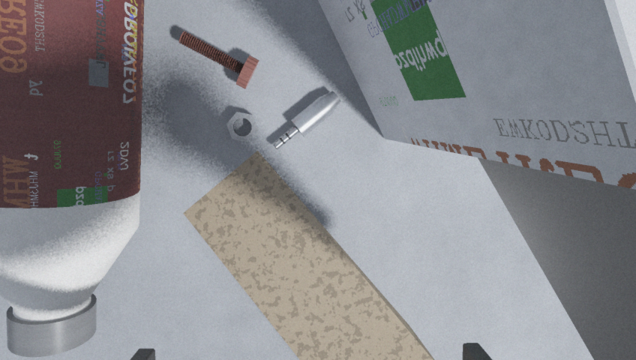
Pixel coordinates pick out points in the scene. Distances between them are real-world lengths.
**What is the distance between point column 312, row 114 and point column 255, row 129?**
2.7 cm

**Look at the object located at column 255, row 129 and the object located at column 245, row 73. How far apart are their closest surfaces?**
1.1 cm

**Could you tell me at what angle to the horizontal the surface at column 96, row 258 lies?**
59 deg

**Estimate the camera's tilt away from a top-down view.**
14 deg

